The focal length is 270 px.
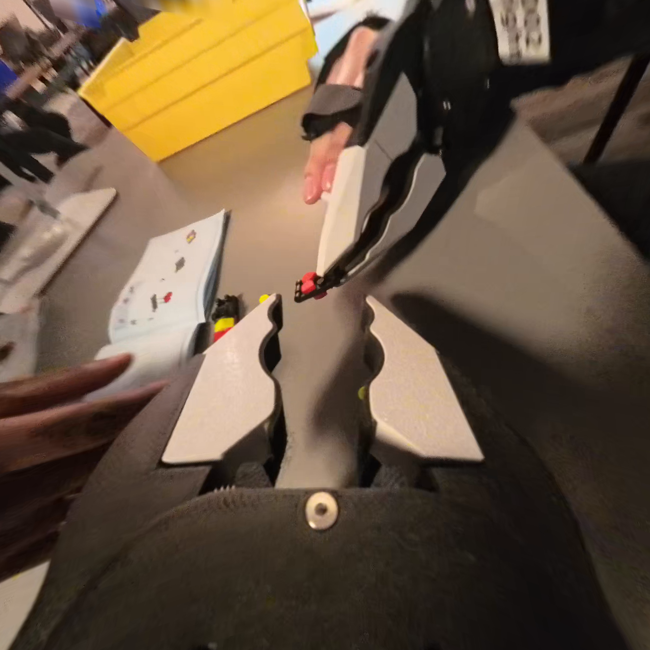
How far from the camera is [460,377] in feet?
0.276

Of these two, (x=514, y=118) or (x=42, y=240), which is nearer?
(x=514, y=118)

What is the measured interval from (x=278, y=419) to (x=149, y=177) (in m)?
0.482

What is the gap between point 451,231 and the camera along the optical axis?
0.607ft

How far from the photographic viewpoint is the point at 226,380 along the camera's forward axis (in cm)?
8.3

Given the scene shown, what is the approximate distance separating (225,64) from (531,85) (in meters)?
0.329

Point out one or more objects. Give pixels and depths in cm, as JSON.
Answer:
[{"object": "smooth grey-beige table", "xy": [218, 169], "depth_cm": 34.5}, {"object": "dark chair leg", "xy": [613, 105], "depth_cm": 59.9}]

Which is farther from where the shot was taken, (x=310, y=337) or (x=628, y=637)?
(x=310, y=337)

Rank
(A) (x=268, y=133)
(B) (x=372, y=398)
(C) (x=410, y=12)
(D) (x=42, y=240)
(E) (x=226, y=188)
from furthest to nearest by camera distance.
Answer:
(D) (x=42, y=240) > (A) (x=268, y=133) > (E) (x=226, y=188) > (C) (x=410, y=12) > (B) (x=372, y=398)

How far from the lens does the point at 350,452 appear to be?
14.4cm

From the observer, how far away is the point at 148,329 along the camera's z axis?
0.778 ft

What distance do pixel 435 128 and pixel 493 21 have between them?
0.183 ft

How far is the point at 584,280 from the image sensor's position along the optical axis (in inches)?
5.65

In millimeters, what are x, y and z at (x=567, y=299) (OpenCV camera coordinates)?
(127, -14, 142)

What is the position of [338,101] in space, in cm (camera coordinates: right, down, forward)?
(0.7, -11.7, 14.3)

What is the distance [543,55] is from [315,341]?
0.194m

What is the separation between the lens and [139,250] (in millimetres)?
317

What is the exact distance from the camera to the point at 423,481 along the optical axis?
0.065 meters
